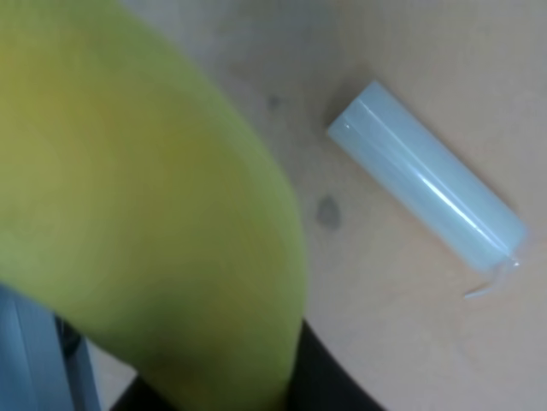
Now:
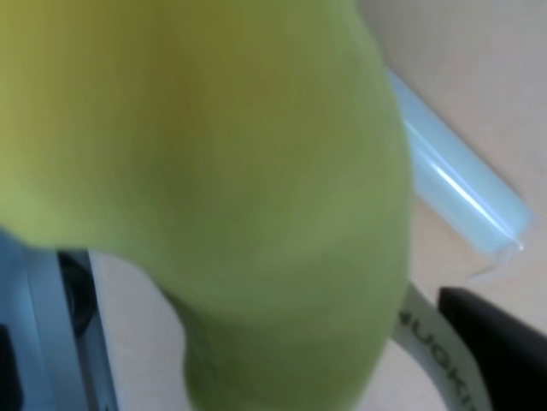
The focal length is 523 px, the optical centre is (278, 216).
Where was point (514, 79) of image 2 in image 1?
[507, 91]
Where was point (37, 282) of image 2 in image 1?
[23, 303]
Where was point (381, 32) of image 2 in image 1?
[370, 45]
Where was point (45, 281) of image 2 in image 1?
[32, 302]
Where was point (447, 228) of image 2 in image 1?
[441, 244]
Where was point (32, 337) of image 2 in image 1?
[20, 360]
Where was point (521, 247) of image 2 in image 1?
[517, 263]
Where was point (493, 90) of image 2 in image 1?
[485, 102]
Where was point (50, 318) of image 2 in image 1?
[38, 340]
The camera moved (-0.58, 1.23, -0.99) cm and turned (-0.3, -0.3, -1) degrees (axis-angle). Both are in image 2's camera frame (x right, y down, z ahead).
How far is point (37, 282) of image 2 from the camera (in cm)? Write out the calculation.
In image 1: (23, 303)
Lens distortion: small
Corrected for the turn = (23, 303) rotated by (0.3, 0.3, 1) degrees = (25, 296)
Shift in y = 296 − 282 = 14 px
Pixels from centre = 296 − 216 = 80 px
Depth = (focal length × move down − pixels from centre × move ahead) / shift = (523 × 1.23 − 80 × (-0.99)) / 14 = (643.29 − (-79.2)) / 14 = 722.49 / 14 = 51.6 cm
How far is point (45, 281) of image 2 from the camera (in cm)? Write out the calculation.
In image 1: (32, 302)
Lens distortion: small
Corrected for the turn = (32, 302) rotated by (0.3, 0.3, 1) degrees = (34, 295)
Shift in y = 295 − 281 = 14 px
Pixels from centre = 295 − 216 = 79 px
Depth = (focal length × move down − pixels from centre × move ahead) / shift = (523 × 1.23 − 79 × (-0.99)) / 14 = (643.29 − (-78.21)) / 14 = 721.5 / 14 = 51.5 cm
